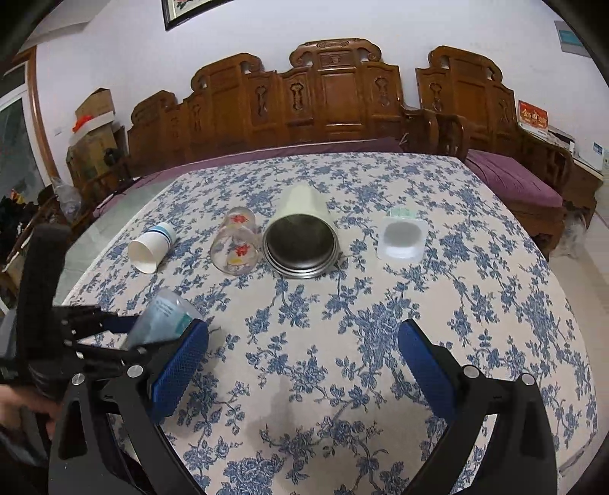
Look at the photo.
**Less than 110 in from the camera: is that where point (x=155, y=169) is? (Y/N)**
Y.

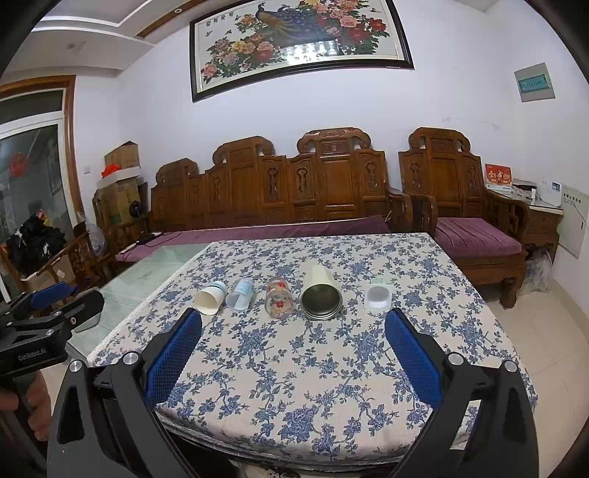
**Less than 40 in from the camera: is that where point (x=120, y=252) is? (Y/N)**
N.

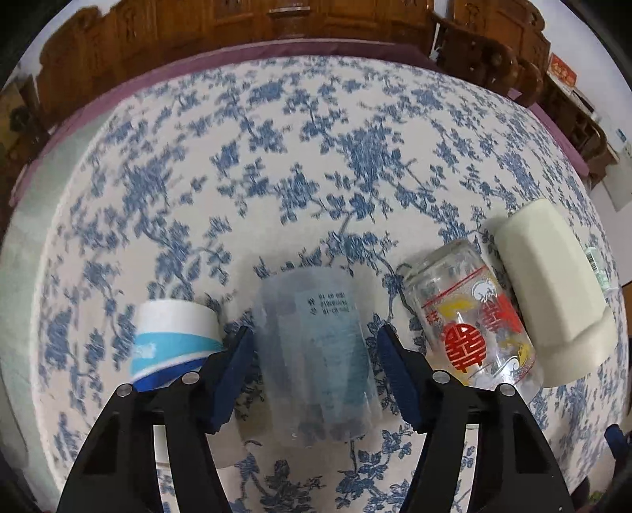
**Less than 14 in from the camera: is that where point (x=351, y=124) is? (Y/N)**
Y.

